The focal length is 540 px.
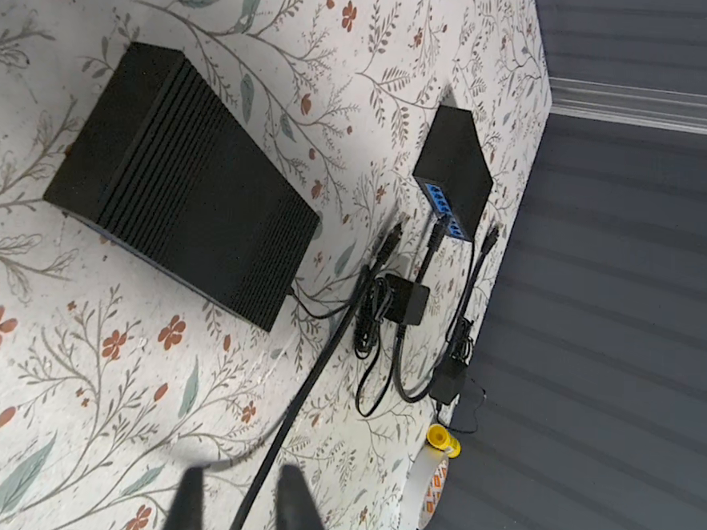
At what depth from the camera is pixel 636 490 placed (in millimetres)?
804

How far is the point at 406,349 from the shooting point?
58.5 centimetres

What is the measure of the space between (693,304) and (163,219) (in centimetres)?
79.9

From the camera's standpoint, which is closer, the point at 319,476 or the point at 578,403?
the point at 319,476

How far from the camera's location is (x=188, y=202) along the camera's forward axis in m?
0.206

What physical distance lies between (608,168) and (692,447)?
0.353 meters

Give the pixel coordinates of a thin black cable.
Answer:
[310,367]

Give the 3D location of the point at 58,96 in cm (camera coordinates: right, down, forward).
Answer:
(-10.3, -5.5, 16.7)

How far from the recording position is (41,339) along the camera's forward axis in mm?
192

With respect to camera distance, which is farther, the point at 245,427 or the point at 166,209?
the point at 245,427

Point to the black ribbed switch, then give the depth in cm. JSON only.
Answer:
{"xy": [186, 184], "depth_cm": 20.2}

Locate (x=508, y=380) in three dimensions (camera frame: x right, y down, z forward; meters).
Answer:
(0.210, 0.148, 0.876)

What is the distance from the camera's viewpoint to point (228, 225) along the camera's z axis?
23.3cm

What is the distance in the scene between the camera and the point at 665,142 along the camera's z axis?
866 mm

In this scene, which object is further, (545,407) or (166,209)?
(545,407)

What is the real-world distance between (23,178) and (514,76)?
603 mm

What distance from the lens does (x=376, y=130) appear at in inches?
15.42

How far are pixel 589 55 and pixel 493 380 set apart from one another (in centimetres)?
45.5

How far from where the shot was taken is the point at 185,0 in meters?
0.204
